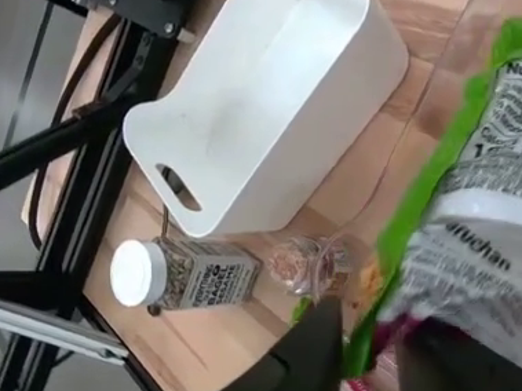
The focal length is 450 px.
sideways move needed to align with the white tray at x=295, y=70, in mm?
Looks like 38 millimeters left.
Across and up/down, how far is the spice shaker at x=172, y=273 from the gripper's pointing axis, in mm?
The gripper should go 116 millimeters left and 71 millimeters down.
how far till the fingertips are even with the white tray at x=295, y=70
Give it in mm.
The white tray at x=295, y=70 is 291 millimeters ahead.
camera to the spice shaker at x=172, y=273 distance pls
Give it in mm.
Depth: 301 millimeters.
